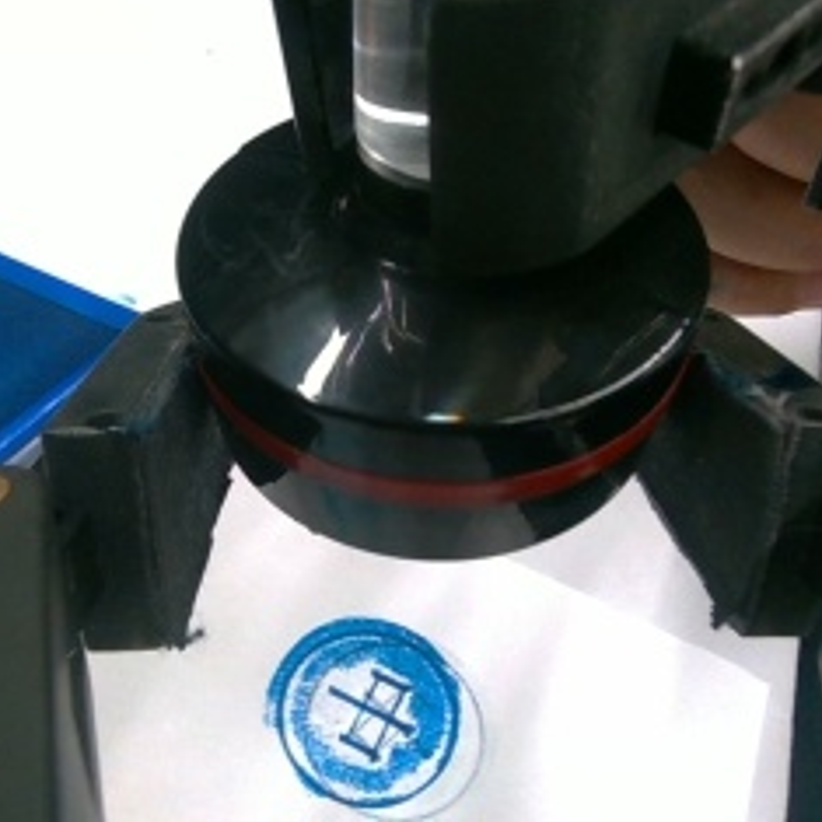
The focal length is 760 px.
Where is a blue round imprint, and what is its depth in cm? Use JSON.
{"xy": [376, 718], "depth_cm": 16.6}
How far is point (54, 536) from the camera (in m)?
0.063
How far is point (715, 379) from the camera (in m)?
0.078
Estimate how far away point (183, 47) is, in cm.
42.1
